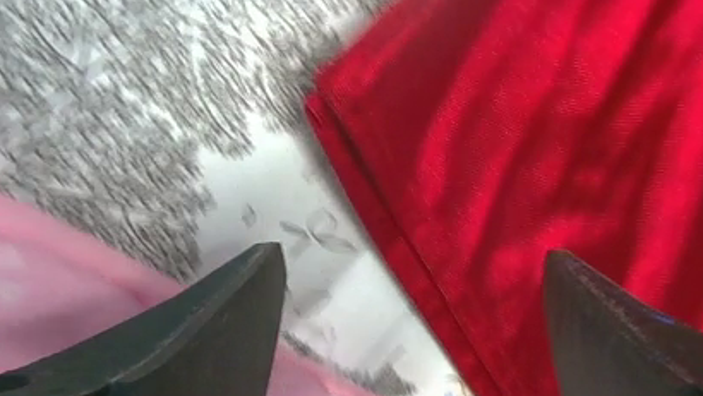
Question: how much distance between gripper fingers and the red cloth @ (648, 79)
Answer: around 11.2 centimetres

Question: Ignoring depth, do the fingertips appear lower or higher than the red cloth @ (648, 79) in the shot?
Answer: lower

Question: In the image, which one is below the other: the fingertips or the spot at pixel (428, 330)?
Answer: the spot at pixel (428, 330)

